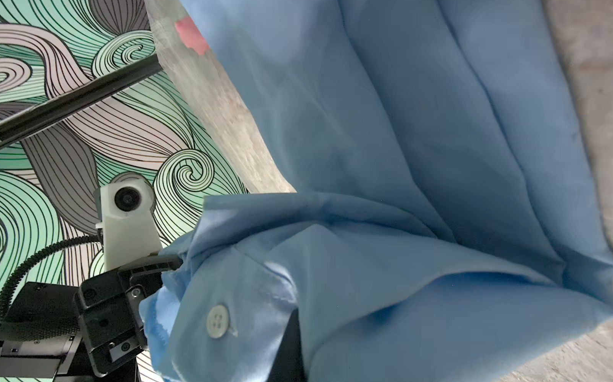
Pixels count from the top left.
Q: The spot at [82, 136] or the spot at [503, 105], which one's closer?
A: the spot at [503, 105]
Q: The spot at [448, 105] or the spot at [597, 378], which one's closer?
A: the spot at [448, 105]
Q: The spot at [603, 263] or the spot at [95, 77], which one's closer?
A: the spot at [603, 263]
Q: Estimate the distance from the camera to the spot at [153, 282].
A: roughly 21.7 cm
Q: how far apart the spot at [503, 105] and the spot at [603, 263]
A: roughly 8.1 cm
Q: If you stretched a string from the spot at [95, 77] straight to the spot at [82, 136], how long would it be?
A: roughly 13.4 cm
Q: Taking depth into account, what's the distance between the spot at [153, 282] and the spot at [448, 105]?
A: roughly 24.0 cm
